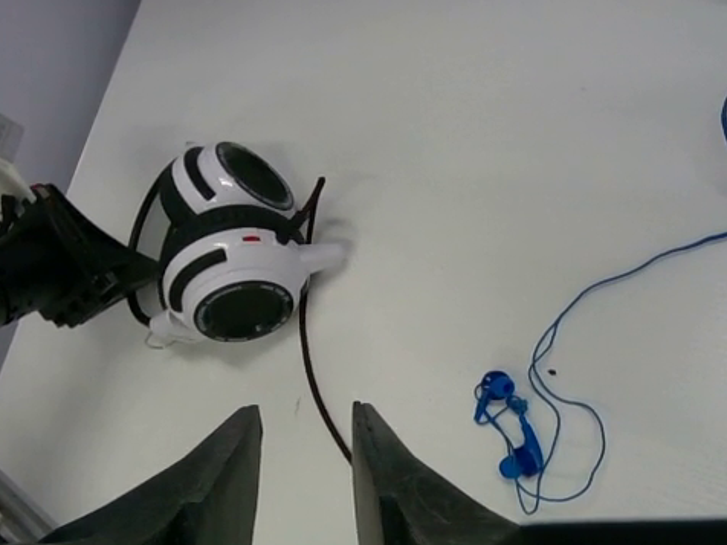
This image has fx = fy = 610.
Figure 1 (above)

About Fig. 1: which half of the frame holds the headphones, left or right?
Left
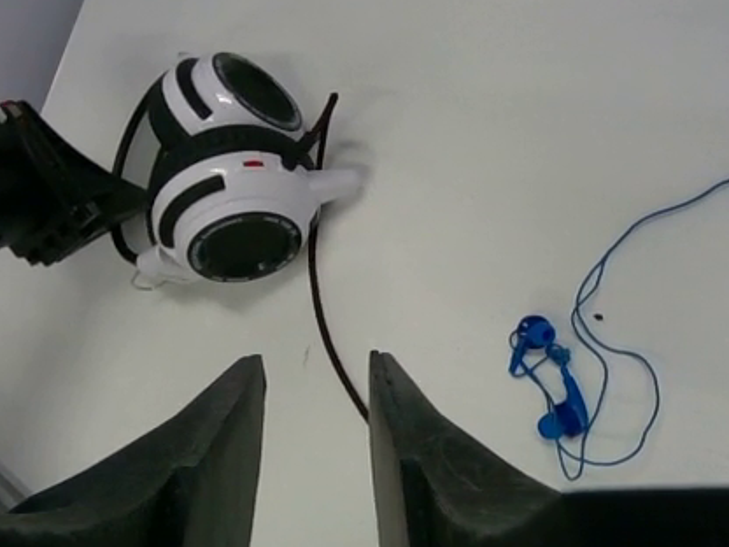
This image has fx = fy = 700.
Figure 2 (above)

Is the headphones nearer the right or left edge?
Left
